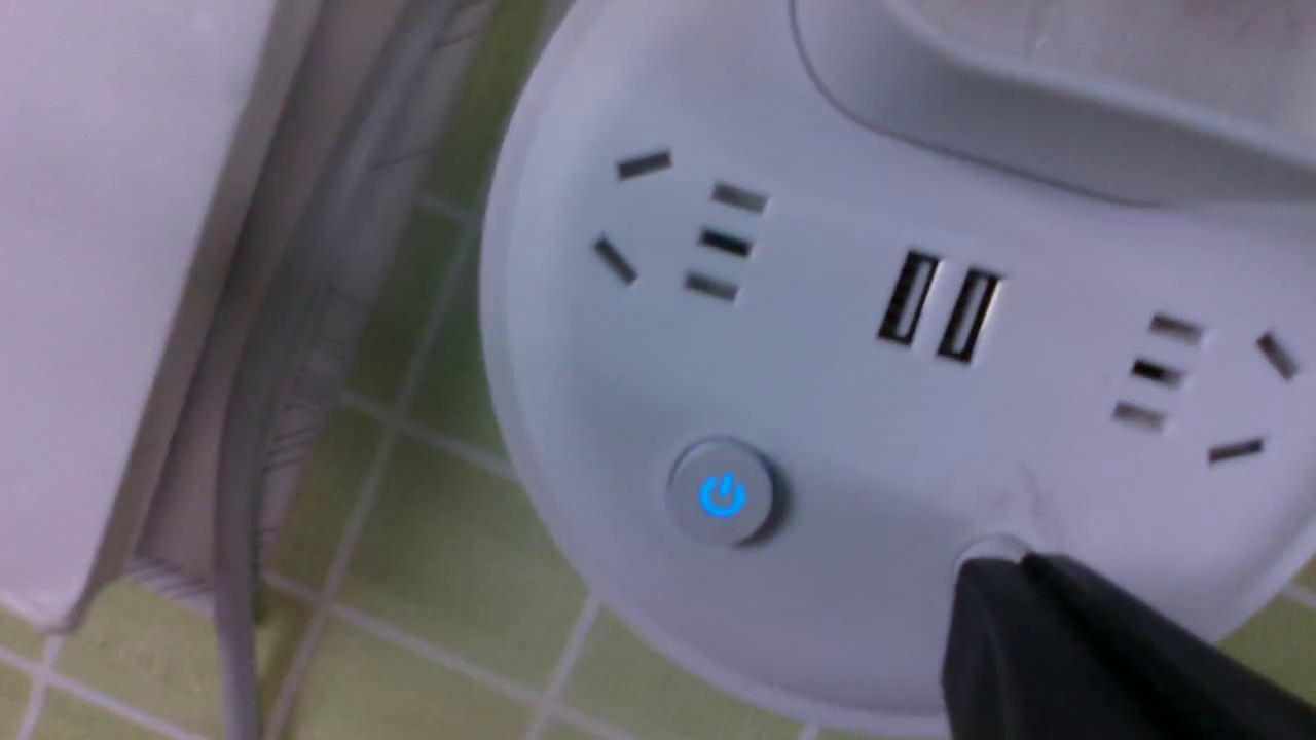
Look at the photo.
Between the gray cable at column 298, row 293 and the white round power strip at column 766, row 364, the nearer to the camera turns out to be the white round power strip.
